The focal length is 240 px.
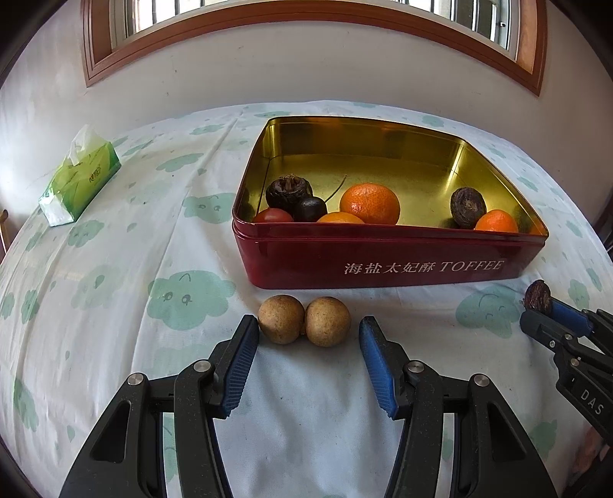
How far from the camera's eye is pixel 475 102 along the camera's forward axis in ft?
1.528

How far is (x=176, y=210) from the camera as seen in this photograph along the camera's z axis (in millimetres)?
193

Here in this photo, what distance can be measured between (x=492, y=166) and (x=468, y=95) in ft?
1.852

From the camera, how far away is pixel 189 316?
0.422 feet

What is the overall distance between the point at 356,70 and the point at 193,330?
0.653 meters

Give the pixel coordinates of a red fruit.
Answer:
(273,216)

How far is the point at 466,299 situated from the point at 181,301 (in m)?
0.192

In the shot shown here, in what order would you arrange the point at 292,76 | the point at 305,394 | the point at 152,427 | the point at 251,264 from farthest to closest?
the point at 292,76, the point at 251,264, the point at 305,394, the point at 152,427

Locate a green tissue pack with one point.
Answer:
(80, 179)

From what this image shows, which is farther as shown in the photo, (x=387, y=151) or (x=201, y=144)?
(x=201, y=144)

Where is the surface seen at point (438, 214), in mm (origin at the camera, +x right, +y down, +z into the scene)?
(122, -42, 195)

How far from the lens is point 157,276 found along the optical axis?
0.147 m

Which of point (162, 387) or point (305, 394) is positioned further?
point (305, 394)

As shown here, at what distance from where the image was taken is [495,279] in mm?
146

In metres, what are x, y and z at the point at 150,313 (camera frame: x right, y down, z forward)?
(-0.104, 0.036, 0.127)

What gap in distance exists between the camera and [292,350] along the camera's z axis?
11.8 centimetres

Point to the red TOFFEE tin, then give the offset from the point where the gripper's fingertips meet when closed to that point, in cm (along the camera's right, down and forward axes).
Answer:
(383,264), offset (4.2, -3.2, -0.5)

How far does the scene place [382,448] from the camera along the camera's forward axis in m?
0.083

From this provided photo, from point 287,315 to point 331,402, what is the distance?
0.050 meters

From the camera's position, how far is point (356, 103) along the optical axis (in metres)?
0.423
